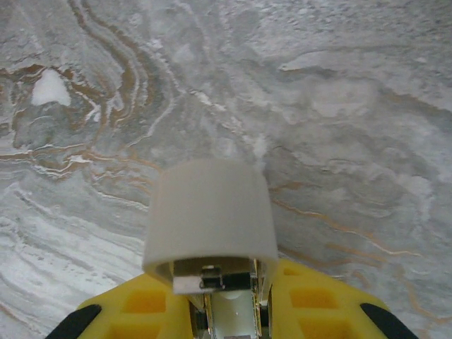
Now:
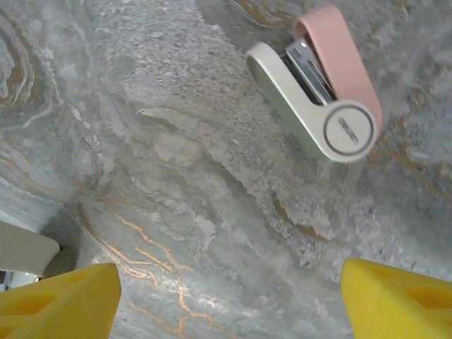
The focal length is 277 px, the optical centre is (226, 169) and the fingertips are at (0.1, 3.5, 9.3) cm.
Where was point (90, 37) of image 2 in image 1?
[197, 7]
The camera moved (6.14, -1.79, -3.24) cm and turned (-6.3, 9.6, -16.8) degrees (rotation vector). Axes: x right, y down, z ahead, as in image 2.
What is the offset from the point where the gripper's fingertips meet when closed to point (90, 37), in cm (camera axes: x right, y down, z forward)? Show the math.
Match in image 1: (197, 7)
Lens distortion: small
Corrected for the turn = (197, 7) rotated by (6.3, -9.6, 16.8) degrees = (204, -49)
Parallax in x = 204 − 90 = 114 px
Pixels from centre = 204 − 226 = -22 px
Depth = (focal length × move right − pixels from centre × move ahead) / parallax = (277 × 6.14 − (-22) × (-3.24)) / 114 = (1700.78 − 71.28) / 114 = 1629.5 / 114 = 14.3 cm
Right of the camera ≈ -7.1 cm
Down from the camera ≈ -7.0 cm
Offset = (right, down, depth) − fingertips = (-7.1, -7.0, 14.3) − (0.1, 3.5, 9.3) = (-7.2, -10.5, 5.0) cm
If I closed now, would that point be between the fingertips? no
